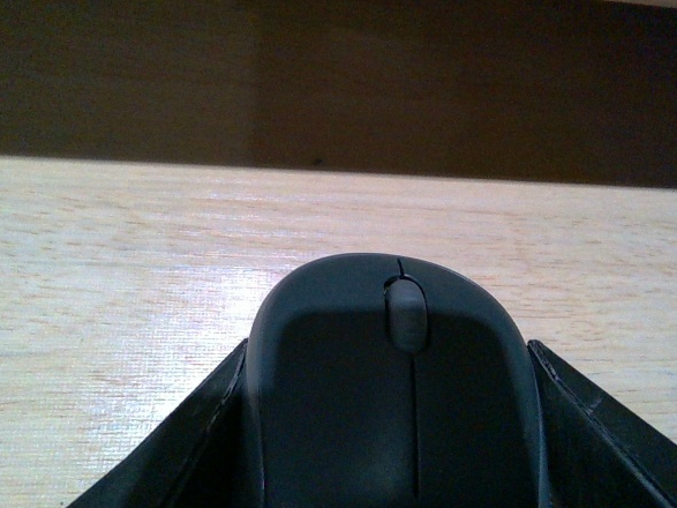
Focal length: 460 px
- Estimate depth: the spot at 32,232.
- 11.0cm
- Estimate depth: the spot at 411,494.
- 7.2cm
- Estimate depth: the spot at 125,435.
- 9.5cm
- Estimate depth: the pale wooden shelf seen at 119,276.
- 10.9cm
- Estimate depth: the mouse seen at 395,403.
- 7.9cm
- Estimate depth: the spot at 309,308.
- 8.8cm
